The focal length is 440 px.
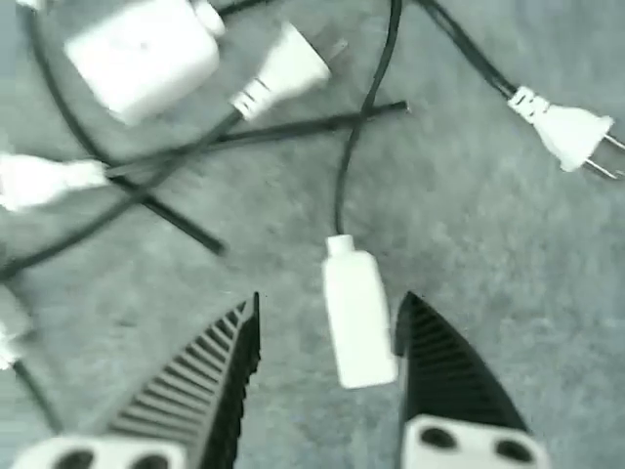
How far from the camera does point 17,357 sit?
0.585 feet

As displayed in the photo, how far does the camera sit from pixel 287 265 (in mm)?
191

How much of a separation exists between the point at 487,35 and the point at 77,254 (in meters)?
0.20

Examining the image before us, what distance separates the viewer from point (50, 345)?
191 mm

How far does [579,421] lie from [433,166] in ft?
0.41

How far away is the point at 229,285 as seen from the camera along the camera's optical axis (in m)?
0.19

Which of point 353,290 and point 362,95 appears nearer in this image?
point 353,290

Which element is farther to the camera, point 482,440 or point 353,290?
point 353,290

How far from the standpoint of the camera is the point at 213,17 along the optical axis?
6.96 inches

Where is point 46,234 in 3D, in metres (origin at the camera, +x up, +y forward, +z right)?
(0.000, 0.191, -0.114)

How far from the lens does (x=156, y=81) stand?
17.0 cm

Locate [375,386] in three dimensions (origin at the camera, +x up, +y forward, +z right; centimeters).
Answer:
(-6.5, 19.0, 2.8)

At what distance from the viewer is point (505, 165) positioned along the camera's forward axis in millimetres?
191

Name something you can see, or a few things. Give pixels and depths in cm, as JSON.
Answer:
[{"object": "socket", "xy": [357, 317], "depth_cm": 16.4}]

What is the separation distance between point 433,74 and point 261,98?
75 millimetres

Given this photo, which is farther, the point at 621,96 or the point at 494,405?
the point at 621,96

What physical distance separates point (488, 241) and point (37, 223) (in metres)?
0.20

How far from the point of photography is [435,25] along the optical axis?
191mm
